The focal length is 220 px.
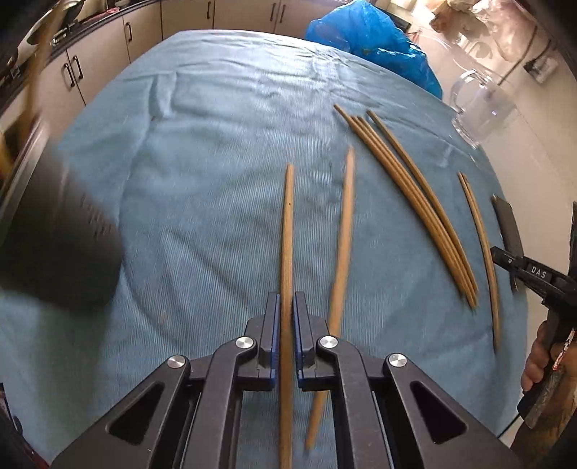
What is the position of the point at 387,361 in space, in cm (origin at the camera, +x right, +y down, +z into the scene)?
(3.6, 4.2, 6.4)

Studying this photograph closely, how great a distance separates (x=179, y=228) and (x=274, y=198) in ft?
0.221

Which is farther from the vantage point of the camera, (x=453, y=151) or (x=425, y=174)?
(x=453, y=151)

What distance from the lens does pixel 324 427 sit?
102mm

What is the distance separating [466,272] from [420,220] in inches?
2.92

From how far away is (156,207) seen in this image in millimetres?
131

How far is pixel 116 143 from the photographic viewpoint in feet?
0.461

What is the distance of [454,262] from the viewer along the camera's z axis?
0.165m

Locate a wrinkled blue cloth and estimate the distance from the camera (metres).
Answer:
(202, 152), 0.154 metres

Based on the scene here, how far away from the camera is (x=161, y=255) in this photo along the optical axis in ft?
0.397

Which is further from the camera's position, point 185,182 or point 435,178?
point 435,178

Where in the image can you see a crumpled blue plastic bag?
[368, 40]

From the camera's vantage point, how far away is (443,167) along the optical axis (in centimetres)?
22.6

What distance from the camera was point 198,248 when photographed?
0.128 m

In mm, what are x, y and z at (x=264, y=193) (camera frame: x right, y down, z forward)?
(-16, -34, 153)

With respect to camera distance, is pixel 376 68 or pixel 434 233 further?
pixel 376 68

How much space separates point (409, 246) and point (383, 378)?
0.131 metres

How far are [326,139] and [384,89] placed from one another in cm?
21.4

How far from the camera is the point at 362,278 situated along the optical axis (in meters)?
0.145
